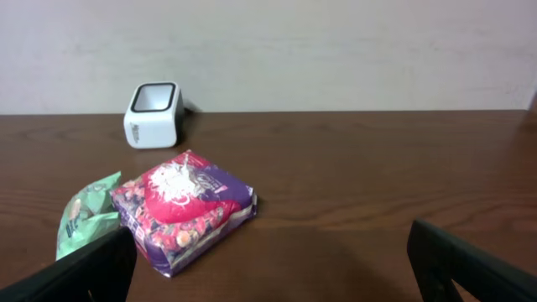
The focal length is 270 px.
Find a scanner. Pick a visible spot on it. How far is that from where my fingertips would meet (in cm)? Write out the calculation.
Where the fingertips would meet: at (265, 249), depth ≈ 9.5 cm
Scanner: at (154, 113), depth ≈ 45.1 cm
Forward = object depth - fingertip depth = 45.1 - 9.5 = 35.6 cm
Right of the fingertips ≈ -18.5 cm
Down from the fingertips ≈ -9.5 cm
Straight-line distance = sqrt(forward^2 + right^2 + down^2) = sqrt(35.6^2 + (-18.5)^2 + (-9.5)^2) = 41.2 cm
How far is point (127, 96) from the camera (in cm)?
58.9
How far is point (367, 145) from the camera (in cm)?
47.5
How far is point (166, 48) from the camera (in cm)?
53.0
